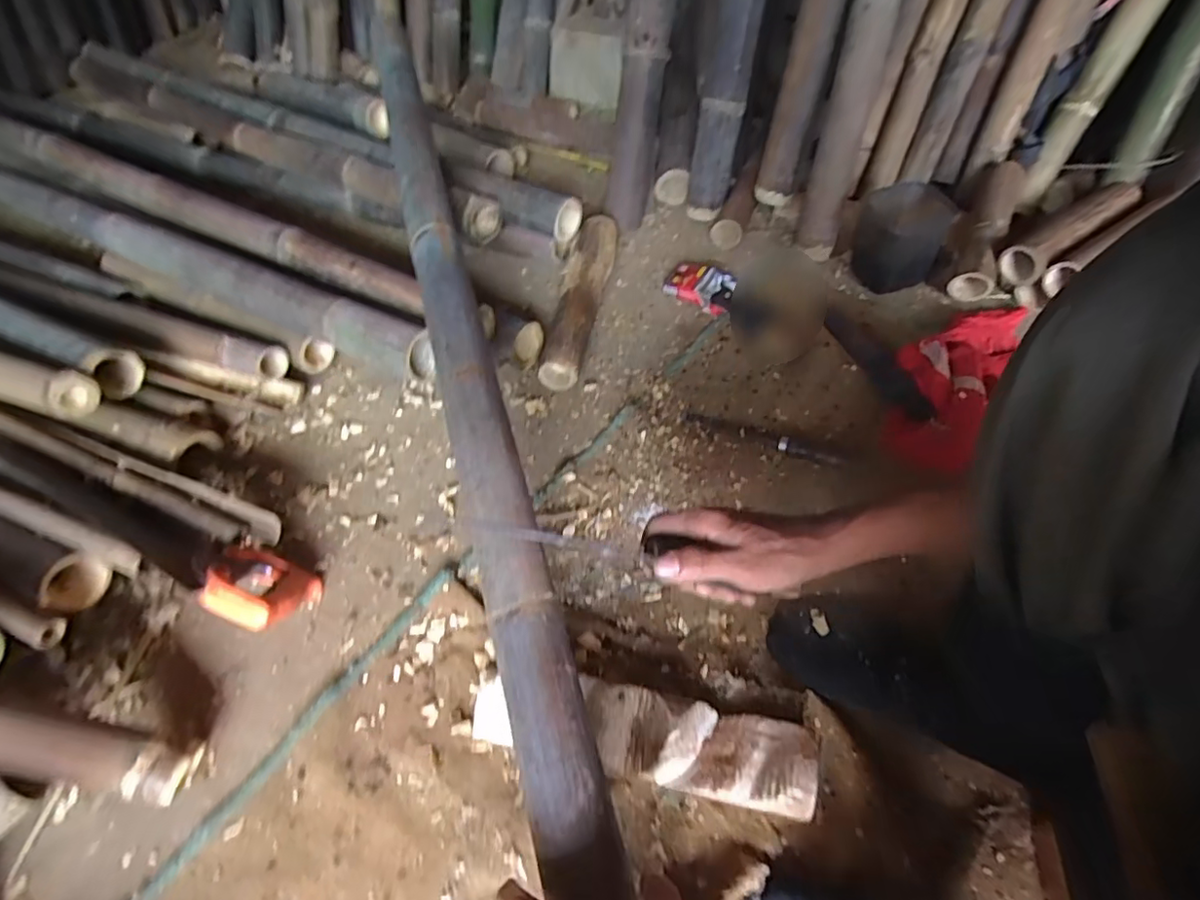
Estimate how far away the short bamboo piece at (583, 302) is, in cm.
90.4
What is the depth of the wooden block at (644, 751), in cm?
52.2
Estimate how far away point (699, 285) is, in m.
0.907
